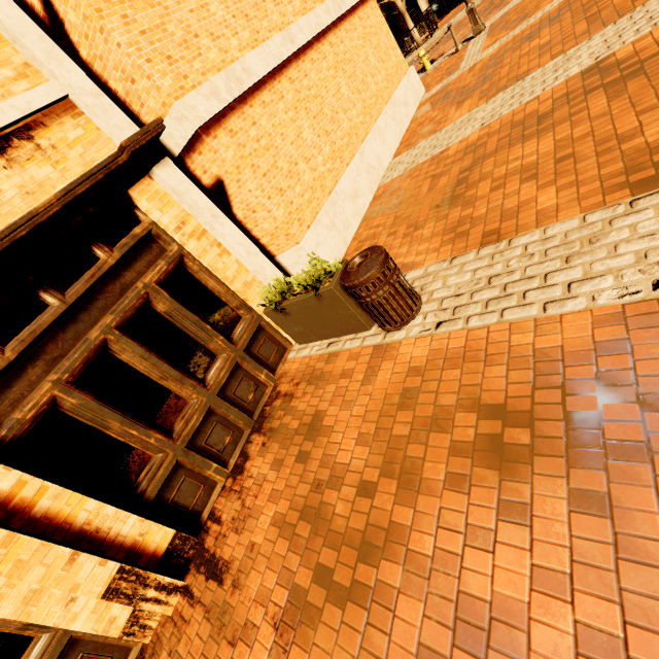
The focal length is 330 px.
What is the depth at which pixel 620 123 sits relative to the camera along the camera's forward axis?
12.5ft

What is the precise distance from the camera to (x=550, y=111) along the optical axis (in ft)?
16.4

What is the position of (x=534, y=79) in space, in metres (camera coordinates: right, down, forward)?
(3.77, -4.58, 6.04)

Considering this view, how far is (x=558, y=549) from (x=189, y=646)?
330 centimetres

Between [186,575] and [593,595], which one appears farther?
[186,575]

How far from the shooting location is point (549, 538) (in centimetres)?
192

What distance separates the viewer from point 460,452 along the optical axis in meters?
2.57

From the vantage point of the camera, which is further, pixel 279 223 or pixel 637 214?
pixel 279 223

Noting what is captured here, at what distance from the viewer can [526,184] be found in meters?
4.21

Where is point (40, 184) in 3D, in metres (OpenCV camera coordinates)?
(-2.98, -1.49, 3.40)

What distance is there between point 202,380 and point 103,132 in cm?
323

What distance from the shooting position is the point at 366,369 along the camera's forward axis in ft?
12.9

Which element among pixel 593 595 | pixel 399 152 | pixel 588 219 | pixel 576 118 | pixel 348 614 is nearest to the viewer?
pixel 593 595

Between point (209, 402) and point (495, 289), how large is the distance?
12.2 feet

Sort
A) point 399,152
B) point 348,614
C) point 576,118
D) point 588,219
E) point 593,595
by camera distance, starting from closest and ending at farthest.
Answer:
point 593,595
point 348,614
point 588,219
point 576,118
point 399,152

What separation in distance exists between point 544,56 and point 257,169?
6.20m

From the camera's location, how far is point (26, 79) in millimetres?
3457

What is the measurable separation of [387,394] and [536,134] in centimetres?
455

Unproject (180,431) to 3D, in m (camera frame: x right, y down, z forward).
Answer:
(-1.86, 1.28, 4.12)

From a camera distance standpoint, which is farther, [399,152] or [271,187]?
[399,152]

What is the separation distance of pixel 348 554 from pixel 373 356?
204cm

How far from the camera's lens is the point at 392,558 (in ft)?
7.86

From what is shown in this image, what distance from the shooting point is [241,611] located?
115 inches
